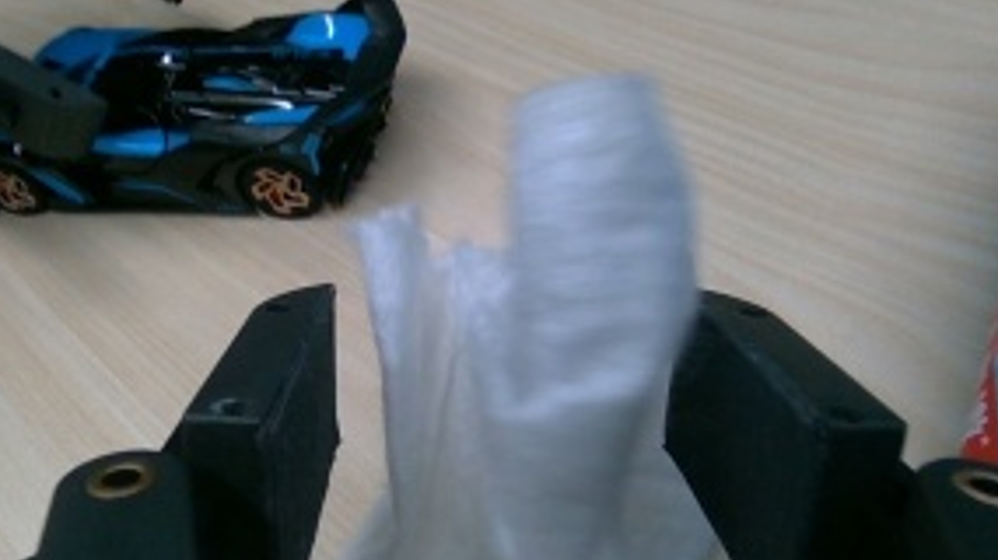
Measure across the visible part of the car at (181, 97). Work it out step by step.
Real size ≈ 5.4 cm
Edge pixels: (171, 32), (198, 208)
Size in pixels = √((198 − 171)² + (208 − 32)²) = 178 px
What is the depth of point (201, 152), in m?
0.206
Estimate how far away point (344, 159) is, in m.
0.212
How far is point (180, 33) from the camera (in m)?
0.227
